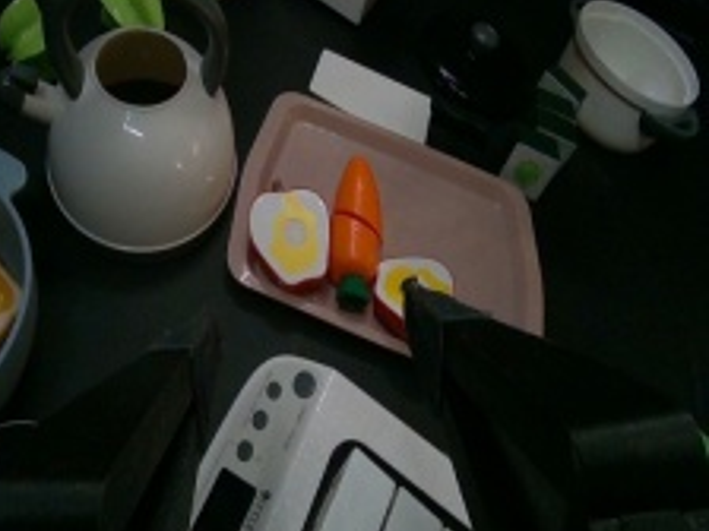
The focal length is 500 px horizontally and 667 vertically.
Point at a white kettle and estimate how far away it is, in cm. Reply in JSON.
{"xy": [140, 153], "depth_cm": 25.8}
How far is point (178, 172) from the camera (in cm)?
26.9
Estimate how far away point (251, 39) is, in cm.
39.6
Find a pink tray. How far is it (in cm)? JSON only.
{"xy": [460, 216], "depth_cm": 35.6}
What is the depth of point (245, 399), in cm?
24.2
